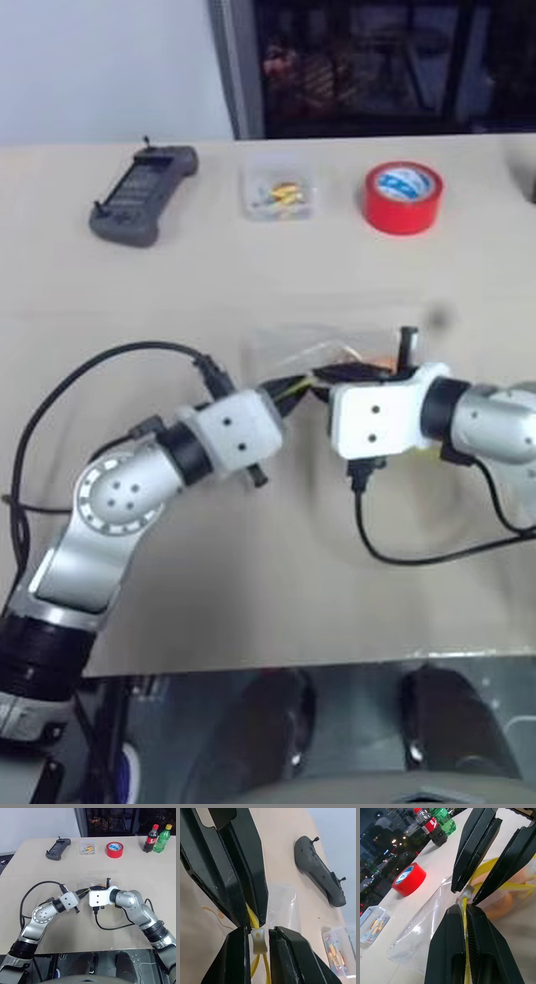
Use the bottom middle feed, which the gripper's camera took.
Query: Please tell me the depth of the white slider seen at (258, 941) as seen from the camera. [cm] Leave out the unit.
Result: 9.0
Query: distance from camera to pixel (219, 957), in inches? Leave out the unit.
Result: 2.8
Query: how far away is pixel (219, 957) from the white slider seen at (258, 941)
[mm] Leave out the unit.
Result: 23
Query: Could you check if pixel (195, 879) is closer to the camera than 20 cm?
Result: yep
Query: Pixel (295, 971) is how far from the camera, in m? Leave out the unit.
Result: 0.066
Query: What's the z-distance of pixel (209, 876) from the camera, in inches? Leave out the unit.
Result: 3.5
